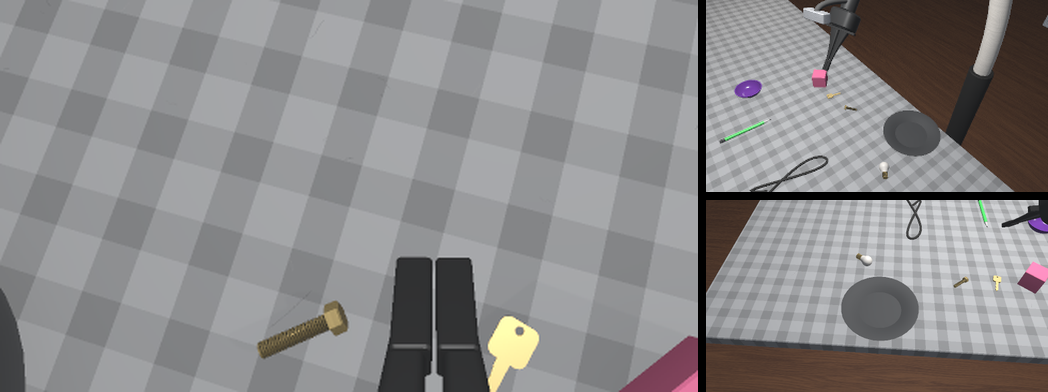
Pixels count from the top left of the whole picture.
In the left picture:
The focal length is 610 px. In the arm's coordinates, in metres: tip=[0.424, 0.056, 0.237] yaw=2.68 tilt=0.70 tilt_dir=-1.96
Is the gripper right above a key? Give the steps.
Key: pixel (510, 349)
Spot straight below the gripper: (452, 274)
Offset right in the image ≈ 0.025 m
Offset up in the image ≈ -0.031 m
Image right, in the arm's axes = (cos(yaw), sin(yaw)) = (cos(2.68), sin(2.68)) = (-0.895, 0.445)
Image up, in the arm's axes = (-sin(yaw), cos(yaw)) = (-0.445, -0.895)
Move = offset right · image right + offset up · image up = 0.025 · (-0.895, 0.445) + (-0.031) · (-0.445, -0.895) = (-0.009, 0.039) m
New position = tip + move = (0.424, 0.056) + (-0.009, 0.039) = (0.415, 0.095) m
Length of the move = √((-0.009)² + 0.039²) = 0.040 m
Lined up (within 0.02 m)? 0.040 ≥ 0.02, so no
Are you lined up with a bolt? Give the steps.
Bolt: pixel (306, 331)
Spot straight below the gripper: (452, 274)
Offset right in the image ≈ -0.065 m
Offset up in the image ≈ -0.024 m
Image right, in the arm's axes = (cos(yaw), sin(yaw)) = (cos(2.68), sin(2.68)) = (-0.895, 0.445)
Image up, in the arm's axes = (-sin(yaw), cos(yaw)) = (-0.445, -0.895)
Move = offset right · image right + offset up · image up = -0.065 · (-0.895, 0.445) + (-0.024) · (-0.445, -0.895) = (0.069, -0.007) m
New position = tip + move = (0.424, 0.056) + (0.069, -0.007) = (0.493, 0.049) m
Length of the move = √(0.069² + (-0.007)²) = 0.069 m
Lined up (within 0.02 m)? 0.069 ≥ 0.02, so no
